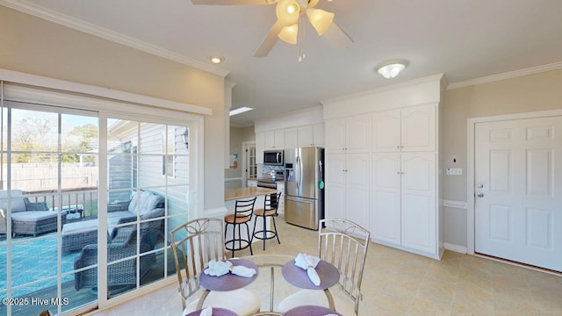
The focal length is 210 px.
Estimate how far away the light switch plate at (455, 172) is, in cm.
329.9
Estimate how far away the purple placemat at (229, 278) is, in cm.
139.1
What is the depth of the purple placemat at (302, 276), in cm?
144.2
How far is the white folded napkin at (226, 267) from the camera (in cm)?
146.8
